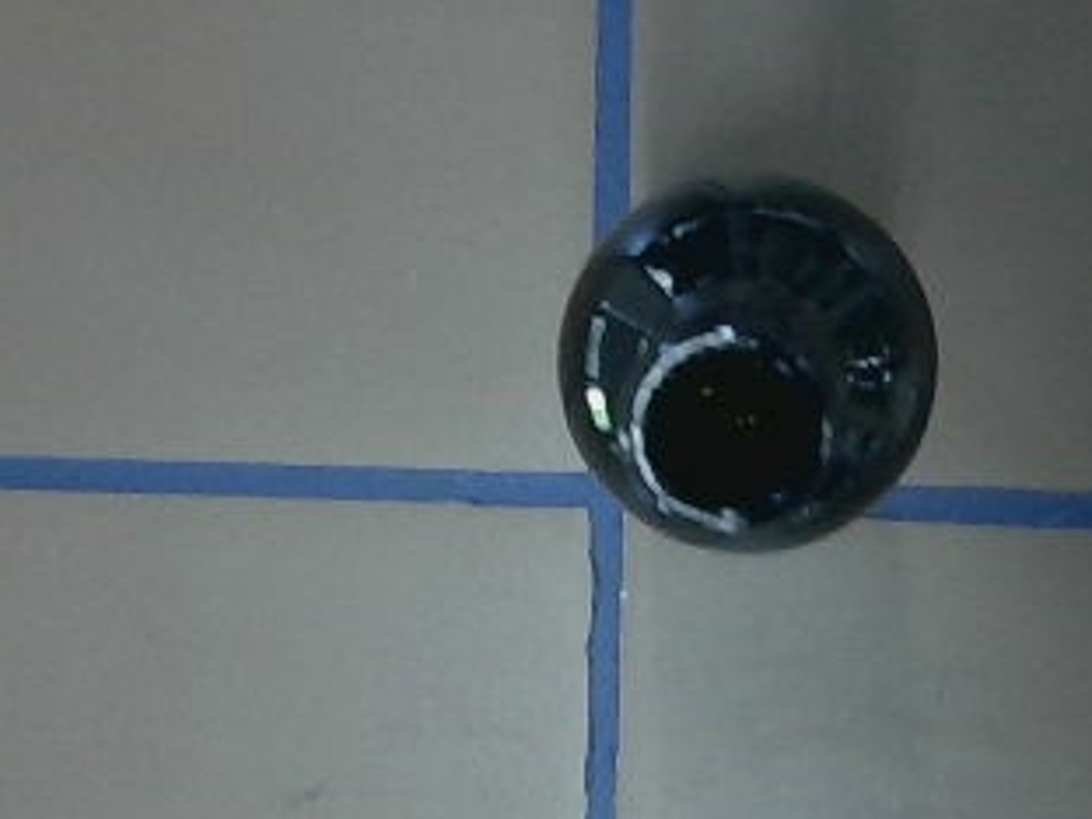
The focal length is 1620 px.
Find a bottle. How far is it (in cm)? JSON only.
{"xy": [747, 348], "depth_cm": 26.3}
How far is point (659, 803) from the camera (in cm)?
46.2
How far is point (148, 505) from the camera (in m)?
0.46
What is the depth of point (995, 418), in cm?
45.0
